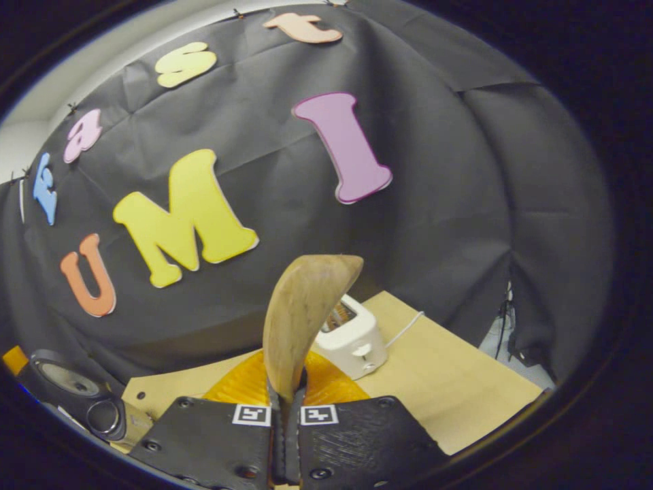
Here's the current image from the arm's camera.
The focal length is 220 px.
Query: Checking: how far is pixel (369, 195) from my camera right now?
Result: About 506 mm
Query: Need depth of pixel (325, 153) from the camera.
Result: About 450 mm
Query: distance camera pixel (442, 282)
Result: About 622 mm
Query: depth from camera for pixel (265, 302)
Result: About 536 mm
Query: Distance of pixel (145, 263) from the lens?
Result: About 436 mm
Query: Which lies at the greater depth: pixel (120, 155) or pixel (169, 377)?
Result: Pixel (169, 377)
